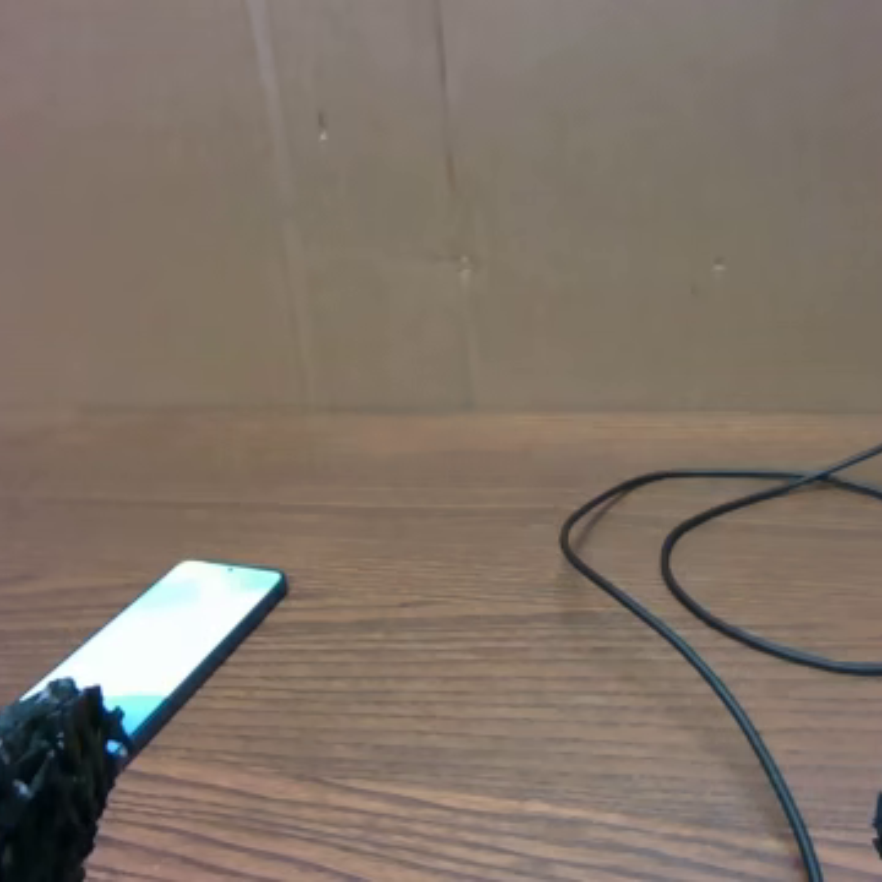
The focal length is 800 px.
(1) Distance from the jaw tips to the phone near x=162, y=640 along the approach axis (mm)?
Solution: Something like 251 mm.
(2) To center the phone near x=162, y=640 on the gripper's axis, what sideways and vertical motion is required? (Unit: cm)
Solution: The gripper should go 17.7 cm to the left and 19.0 cm down.
